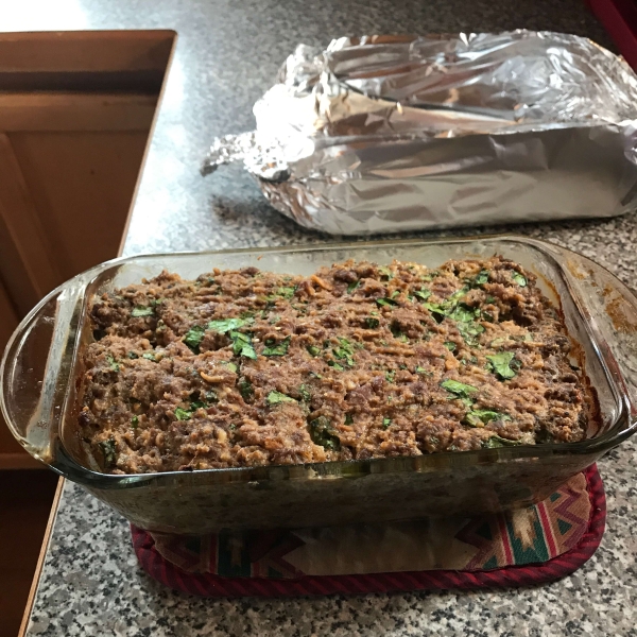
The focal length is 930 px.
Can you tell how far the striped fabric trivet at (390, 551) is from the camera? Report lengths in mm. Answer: 413 mm
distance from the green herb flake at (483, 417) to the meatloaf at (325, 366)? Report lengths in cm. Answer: 7.2 cm
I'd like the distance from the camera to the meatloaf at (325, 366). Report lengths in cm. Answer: 41.1 cm
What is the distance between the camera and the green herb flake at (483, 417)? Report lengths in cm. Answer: 39.4 cm
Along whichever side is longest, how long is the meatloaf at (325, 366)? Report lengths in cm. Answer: 21.7 cm
